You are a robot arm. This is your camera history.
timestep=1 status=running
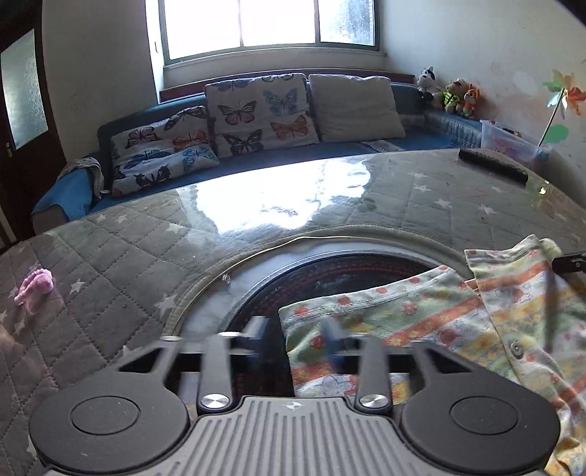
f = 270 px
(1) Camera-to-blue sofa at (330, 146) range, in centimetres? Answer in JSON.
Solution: {"value_cm": 149.8}
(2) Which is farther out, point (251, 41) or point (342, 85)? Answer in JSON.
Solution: {"value": "point (251, 41)"}
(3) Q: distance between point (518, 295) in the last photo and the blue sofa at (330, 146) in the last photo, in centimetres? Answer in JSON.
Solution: {"value_cm": 147.7}
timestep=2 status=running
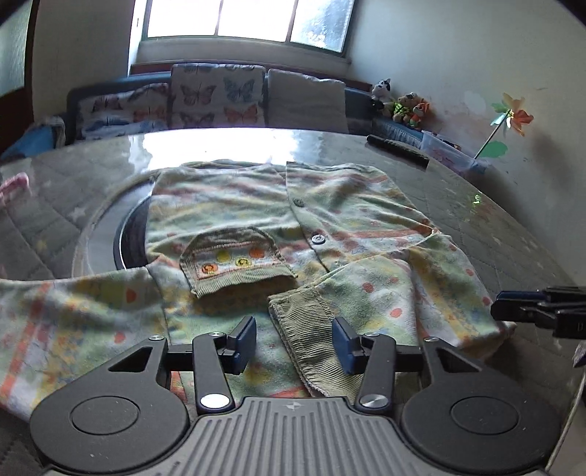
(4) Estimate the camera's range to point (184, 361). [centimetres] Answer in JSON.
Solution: {"value_cm": 8.9}
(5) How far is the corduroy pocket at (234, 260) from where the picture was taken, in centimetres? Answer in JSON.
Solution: {"value_cm": 21.9}
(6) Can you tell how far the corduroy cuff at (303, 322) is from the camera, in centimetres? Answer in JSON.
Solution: {"value_cm": 16.6}
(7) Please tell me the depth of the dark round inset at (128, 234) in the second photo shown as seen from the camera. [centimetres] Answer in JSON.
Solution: {"value_cm": 22.3}
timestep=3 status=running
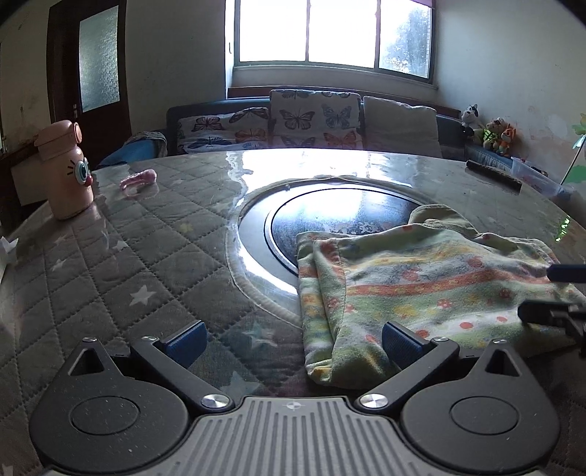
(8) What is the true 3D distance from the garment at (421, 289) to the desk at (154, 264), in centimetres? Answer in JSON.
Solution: {"value_cm": 23.3}
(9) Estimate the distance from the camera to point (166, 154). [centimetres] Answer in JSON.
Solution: {"value_cm": 147.5}
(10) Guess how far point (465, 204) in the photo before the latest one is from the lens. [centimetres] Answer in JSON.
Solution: {"value_cm": 43.8}
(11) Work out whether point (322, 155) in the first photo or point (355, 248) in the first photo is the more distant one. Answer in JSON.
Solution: {"value": "point (322, 155) in the first photo"}
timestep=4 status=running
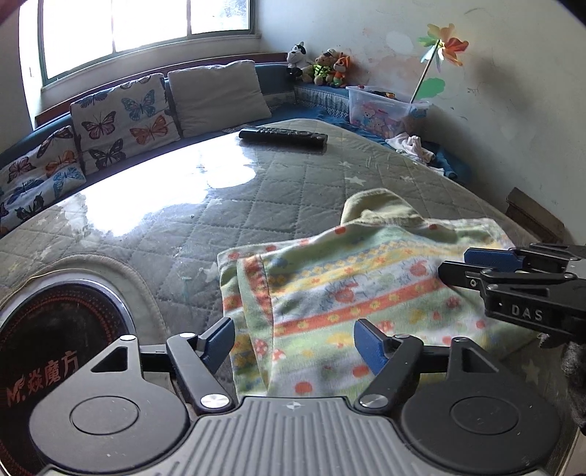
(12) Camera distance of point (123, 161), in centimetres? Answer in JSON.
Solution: {"value_cm": 124.6}
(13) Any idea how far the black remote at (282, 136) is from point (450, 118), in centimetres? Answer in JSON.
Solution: {"value_cm": 125.6}
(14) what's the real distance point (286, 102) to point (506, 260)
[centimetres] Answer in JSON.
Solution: {"value_cm": 199.0}
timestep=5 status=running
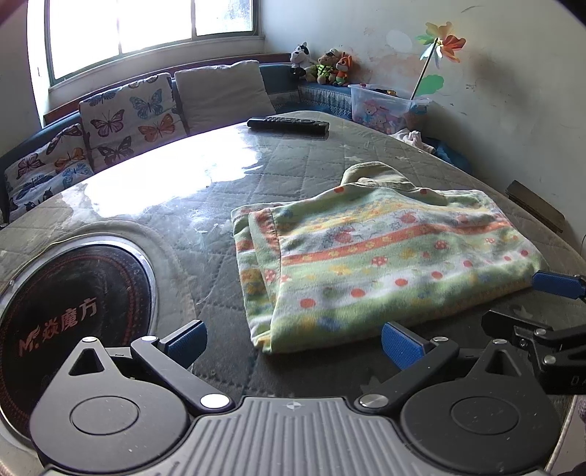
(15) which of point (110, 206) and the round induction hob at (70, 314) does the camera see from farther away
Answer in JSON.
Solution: {"value": "point (110, 206)"}
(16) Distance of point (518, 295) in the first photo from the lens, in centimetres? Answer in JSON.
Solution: {"value_cm": 18.9}
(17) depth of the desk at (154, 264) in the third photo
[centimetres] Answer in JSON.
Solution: {"value_cm": 23.2}
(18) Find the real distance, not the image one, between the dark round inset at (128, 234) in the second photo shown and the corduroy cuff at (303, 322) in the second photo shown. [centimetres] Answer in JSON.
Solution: {"value_cm": 18.4}
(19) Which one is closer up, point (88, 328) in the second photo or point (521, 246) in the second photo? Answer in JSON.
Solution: {"value": "point (88, 328) in the second photo"}
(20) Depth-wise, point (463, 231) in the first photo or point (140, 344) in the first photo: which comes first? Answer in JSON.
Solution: {"value": "point (140, 344) in the first photo"}
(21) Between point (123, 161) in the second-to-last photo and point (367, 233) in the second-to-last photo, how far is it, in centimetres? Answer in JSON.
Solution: {"value_cm": 153.5}
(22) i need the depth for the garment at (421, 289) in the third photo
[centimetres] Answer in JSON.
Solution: {"value_cm": 19.0}
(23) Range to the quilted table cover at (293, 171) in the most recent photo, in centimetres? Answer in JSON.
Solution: {"value_cm": 35.8}
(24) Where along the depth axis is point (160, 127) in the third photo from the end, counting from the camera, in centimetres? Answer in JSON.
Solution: {"value_cm": 167.4}
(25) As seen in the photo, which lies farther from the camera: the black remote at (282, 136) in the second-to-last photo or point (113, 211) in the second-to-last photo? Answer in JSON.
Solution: {"value": "black remote at (282, 136) in the second-to-last photo"}
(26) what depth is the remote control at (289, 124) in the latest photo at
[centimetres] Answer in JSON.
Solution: {"value_cm": 48.6}
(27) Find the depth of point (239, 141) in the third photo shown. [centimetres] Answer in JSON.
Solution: {"value_cm": 158.7}
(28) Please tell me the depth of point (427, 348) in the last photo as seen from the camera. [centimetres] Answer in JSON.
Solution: {"value_cm": 9.3}
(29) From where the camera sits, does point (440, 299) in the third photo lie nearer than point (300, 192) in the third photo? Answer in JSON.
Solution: {"value": true}
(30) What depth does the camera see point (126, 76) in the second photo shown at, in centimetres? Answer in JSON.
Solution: {"value_cm": 123.6}
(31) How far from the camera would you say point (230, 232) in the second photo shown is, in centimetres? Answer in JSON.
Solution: {"value_cm": 23.7}
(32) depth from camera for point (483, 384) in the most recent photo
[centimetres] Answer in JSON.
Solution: {"value_cm": 5.6}
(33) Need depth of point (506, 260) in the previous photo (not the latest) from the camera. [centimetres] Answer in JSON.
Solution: {"value_cm": 17.2}
